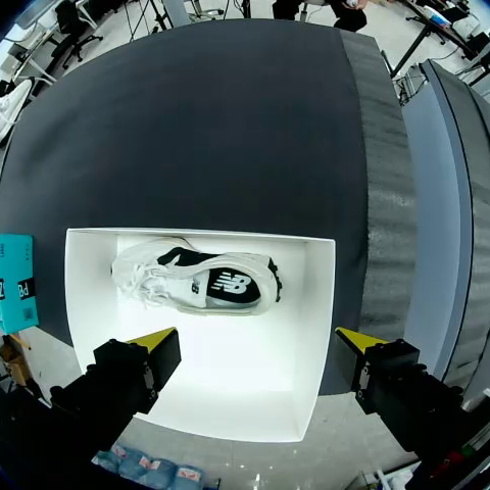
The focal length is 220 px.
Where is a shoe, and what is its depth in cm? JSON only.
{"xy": [162, 271], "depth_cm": 28.9}
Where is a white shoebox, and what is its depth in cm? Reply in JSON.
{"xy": [244, 383], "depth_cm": 36.6}
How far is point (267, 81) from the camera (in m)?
0.358
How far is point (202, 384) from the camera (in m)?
0.369
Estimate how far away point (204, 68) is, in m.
0.361
